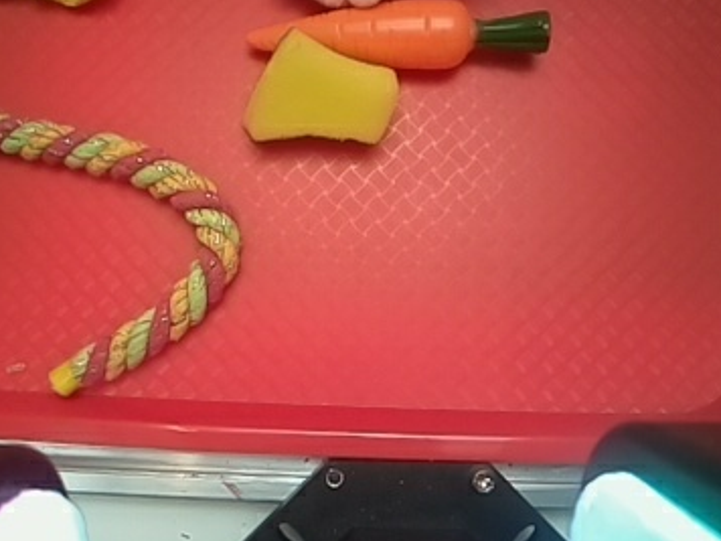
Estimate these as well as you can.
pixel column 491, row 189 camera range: 0.292m
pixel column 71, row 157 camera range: 0.270m
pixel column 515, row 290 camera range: 0.290m
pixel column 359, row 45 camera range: 0.271m
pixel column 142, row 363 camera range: 0.277m
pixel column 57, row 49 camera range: 0.283m
